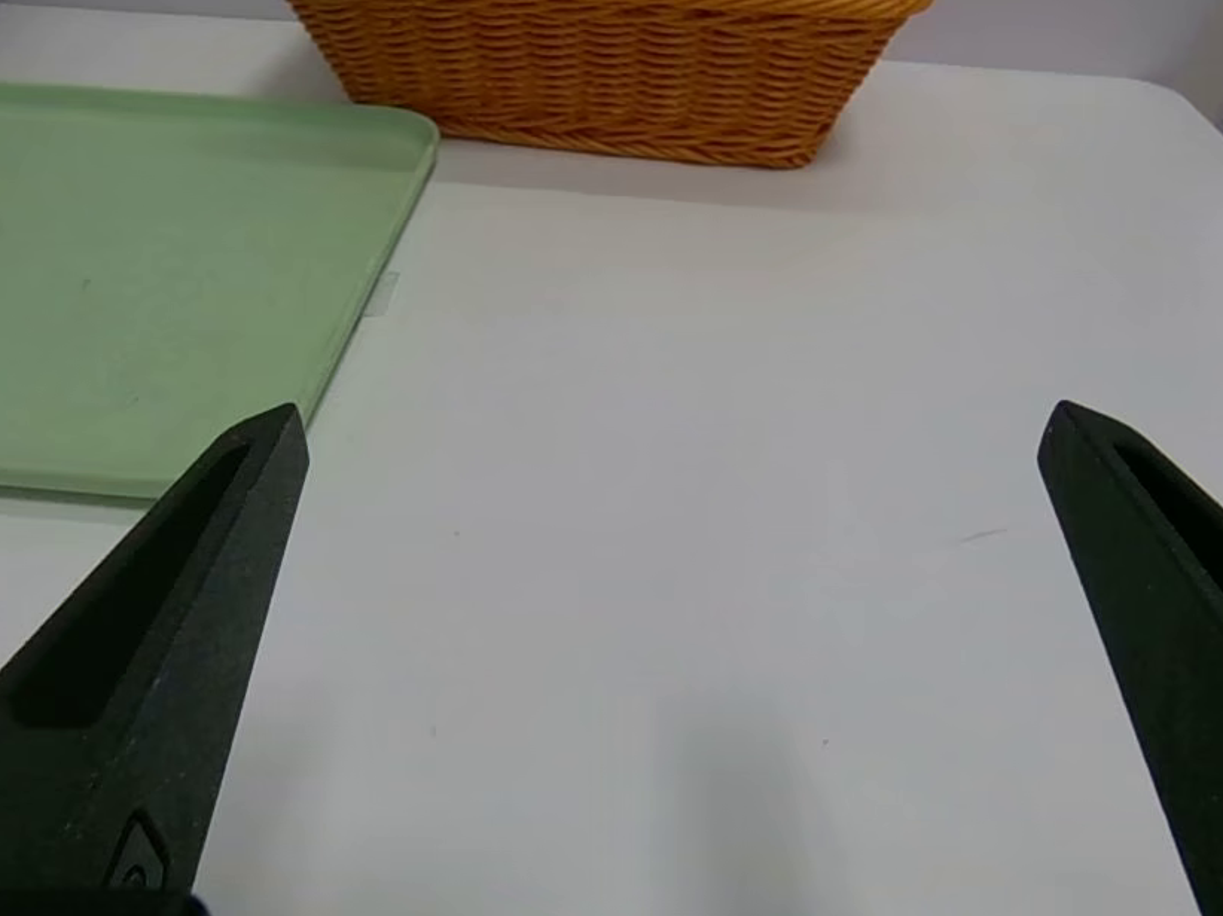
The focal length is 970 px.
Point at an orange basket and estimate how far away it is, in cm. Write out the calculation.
Position in the image: (680, 63)
Endpoints: (322, 51), (881, 51)
Apparent size = 881 - 322 = 559 px
Actual size ~ 24.8 cm
Depth = focal length * actual size / apparent size = 970 * 24.8 / 559 = 43.0 cm
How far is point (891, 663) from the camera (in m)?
0.235
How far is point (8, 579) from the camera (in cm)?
24.4
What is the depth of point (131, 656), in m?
0.090
